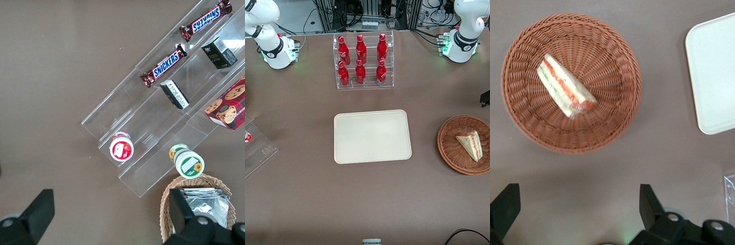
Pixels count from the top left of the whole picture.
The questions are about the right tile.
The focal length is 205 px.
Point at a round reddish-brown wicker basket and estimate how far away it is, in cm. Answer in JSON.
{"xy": [606, 124], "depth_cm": 48.9}
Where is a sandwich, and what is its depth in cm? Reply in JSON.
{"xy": [565, 87], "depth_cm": 37.8}
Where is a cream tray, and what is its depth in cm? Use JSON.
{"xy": [732, 71], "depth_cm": 47.6}
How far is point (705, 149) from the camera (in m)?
0.541
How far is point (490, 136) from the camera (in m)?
0.515
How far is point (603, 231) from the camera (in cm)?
62.2
